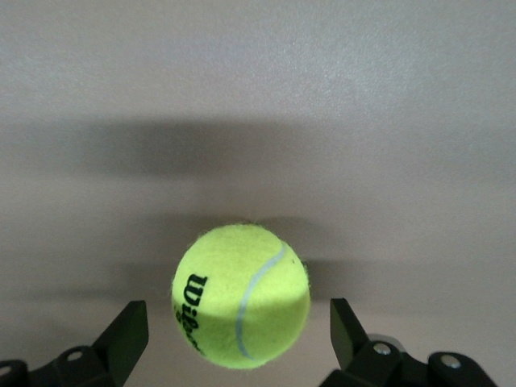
### What is the vertical displacement of the yellow-green tennis ball from the gripper axis in the gripper's own frame? Roughly is fine. Write numbers in words.
Up by one inch

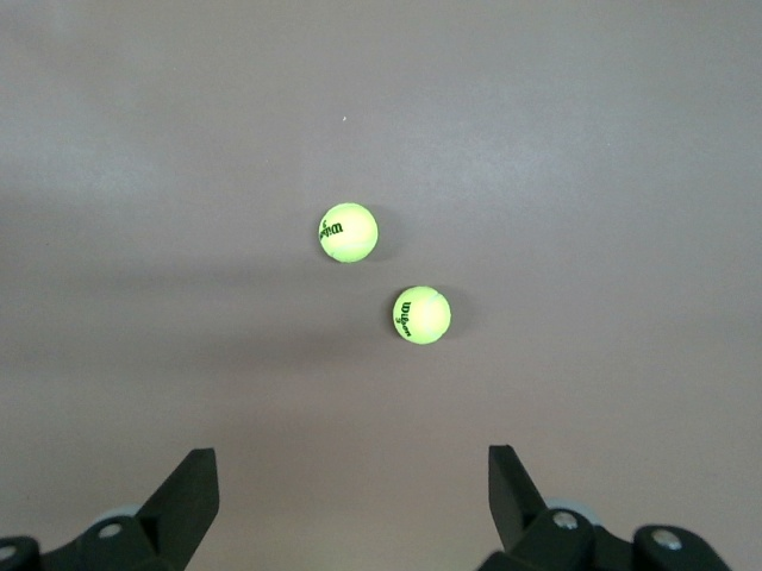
### What is the vertical displacement of the yellow-green tennis ball at (348,232) from the gripper axis in the gripper's own frame? Roughly is fine. Write numbers in words.
Up by three inches

